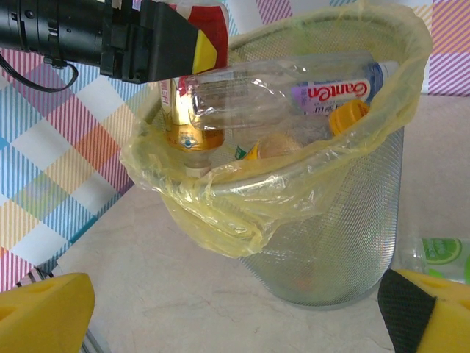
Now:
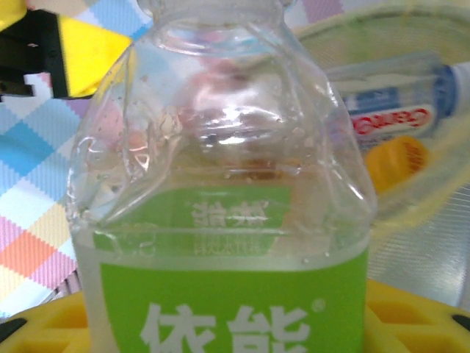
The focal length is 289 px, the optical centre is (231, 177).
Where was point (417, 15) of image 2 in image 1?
[347, 19]
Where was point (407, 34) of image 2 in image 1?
[340, 34]
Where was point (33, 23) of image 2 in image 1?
out of view
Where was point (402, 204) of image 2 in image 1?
[356, 138]
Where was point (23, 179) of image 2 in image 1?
out of view
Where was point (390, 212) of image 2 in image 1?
[348, 145]
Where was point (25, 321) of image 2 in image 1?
on the gripper
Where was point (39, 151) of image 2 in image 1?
out of view
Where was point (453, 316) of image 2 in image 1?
on the gripper
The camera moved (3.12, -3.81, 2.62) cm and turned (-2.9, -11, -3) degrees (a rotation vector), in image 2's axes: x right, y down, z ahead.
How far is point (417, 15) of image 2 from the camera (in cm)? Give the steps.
Match in image 1: (347, 19)
Lens distortion: small
Without the rotation = (347, 19) rotated by (2.9, 11, 3) degrees = (433, -11)
Shift in y = -11 - 15 = -26 px
Pixels from centre = -11 - 177 = -188 px
Depth = (focal length × move down - pixels from centre × move ahead) / shift = (289 × (-3.81) - (-188) × 2.62) / (-26) = (-1101.09 - (-492.56)) / (-26) = -608.53 / (-26) = 23.4 cm
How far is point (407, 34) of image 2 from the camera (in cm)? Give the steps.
Match in image 1: (340, 34)
Lens distortion: small
Without the rotation = (340, 34) rotated by (2.9, 11, 3) degrees = (423, 7)
Shift in y = 7 - 34 = -27 px
Pixels from centre = 7 - 177 = -170 px
Depth = (focal length × move down - pixels from centre × move ahead) / shift = (289 × (-3.81) - (-170) × 2.62) / (-27) = (-1101.09 - (-445.4)) / (-27) = -655.69 / (-27) = 24.3 cm
